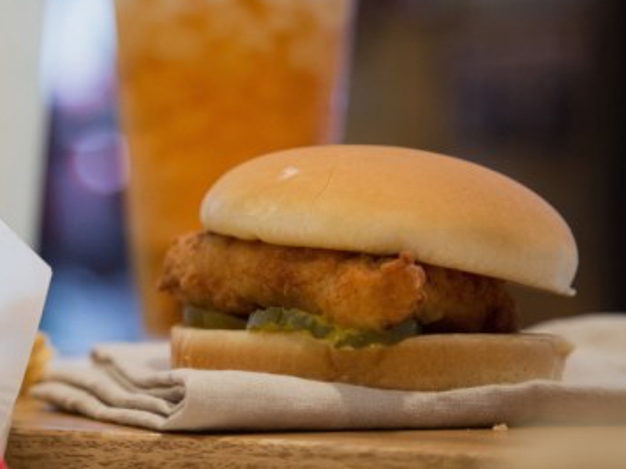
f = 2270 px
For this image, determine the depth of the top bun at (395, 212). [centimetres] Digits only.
56
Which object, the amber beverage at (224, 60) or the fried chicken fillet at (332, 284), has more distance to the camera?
amber beverage
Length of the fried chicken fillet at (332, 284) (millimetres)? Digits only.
90
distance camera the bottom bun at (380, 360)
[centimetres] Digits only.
57
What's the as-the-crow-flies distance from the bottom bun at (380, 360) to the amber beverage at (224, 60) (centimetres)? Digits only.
29
